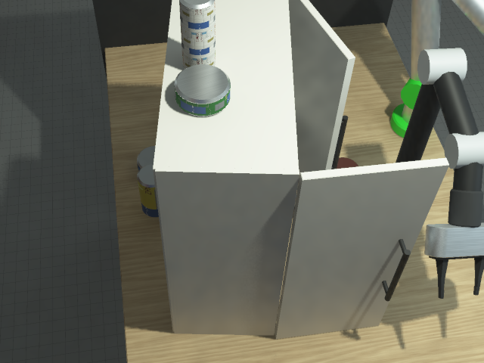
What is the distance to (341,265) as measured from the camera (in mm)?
1146

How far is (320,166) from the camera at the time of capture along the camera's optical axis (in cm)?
133.8

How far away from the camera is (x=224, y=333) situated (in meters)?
1.35

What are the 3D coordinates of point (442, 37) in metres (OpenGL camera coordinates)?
(0.996, 0.717, -3.284)

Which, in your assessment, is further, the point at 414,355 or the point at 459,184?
the point at 414,355

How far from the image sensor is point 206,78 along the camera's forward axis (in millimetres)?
1001

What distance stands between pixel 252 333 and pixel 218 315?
0.10 metres

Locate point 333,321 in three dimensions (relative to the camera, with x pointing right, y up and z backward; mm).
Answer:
(184, -280, -1322)

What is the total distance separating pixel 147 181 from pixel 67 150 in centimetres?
142.9

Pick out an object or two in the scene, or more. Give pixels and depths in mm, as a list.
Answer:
- can (202, 90): 985 mm

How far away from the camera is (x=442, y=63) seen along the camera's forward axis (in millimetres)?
1163

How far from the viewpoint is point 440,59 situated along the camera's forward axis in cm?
116.4

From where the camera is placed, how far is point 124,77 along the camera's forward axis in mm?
1809

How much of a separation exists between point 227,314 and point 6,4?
103.76 inches

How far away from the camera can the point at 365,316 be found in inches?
52.28

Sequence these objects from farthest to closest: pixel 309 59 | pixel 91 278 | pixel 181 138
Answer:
1. pixel 91 278
2. pixel 309 59
3. pixel 181 138

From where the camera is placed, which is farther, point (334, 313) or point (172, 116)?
point (334, 313)

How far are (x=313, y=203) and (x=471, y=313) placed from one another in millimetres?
619
